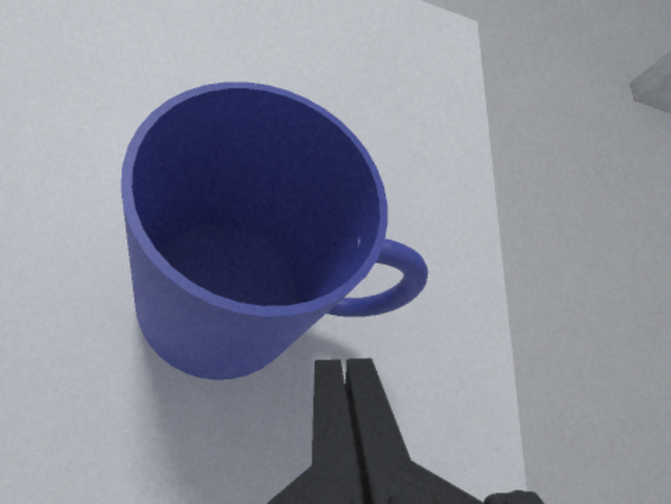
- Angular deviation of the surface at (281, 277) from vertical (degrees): 90 degrees
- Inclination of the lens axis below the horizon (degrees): 58 degrees
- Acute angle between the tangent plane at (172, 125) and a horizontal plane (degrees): 90 degrees
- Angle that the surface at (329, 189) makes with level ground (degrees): 90 degrees
